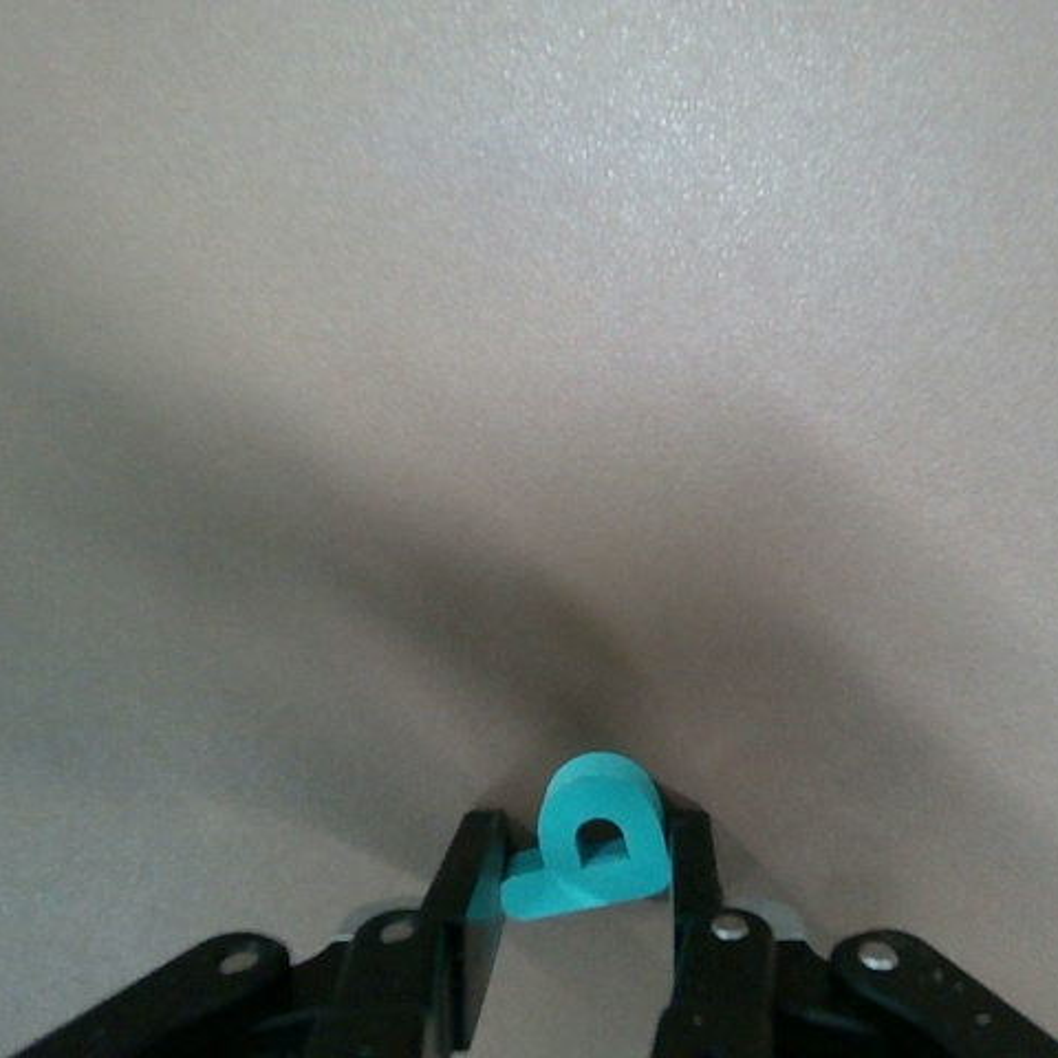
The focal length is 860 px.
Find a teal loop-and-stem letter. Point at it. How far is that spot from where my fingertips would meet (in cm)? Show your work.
Where the fingertips would meet: at (583, 861), depth: about 16.4 cm
Teal loop-and-stem letter: at (569, 876), depth: about 14.3 cm
Ahead = object depth - fingertip depth = 14.3 - 16.4 = -2.1 cm
Right of the fingertips: about -0.1 cm
Down from the fingertips: about -0.6 cm
Total distance = sqrt(ahead^2 + right^2 + down^2) = sqrt((-2.1)^2 + (-0.1)^2 + (-0.6)^2) = 2.2 cm
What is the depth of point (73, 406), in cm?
14.2
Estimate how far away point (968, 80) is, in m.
0.129
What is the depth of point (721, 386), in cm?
13.9
